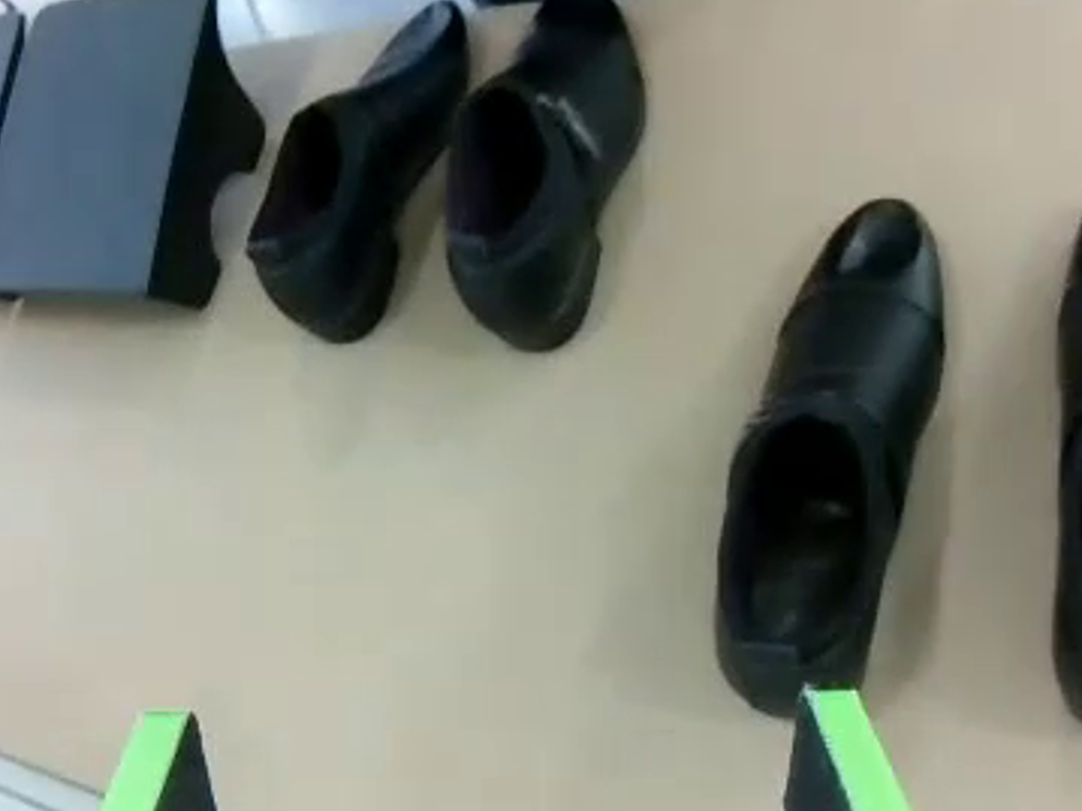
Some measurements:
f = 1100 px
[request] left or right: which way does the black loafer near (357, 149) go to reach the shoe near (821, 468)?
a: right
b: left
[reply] a: right
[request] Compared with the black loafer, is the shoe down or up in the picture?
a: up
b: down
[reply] b: down
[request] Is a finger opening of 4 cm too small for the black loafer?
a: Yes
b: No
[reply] a: Yes
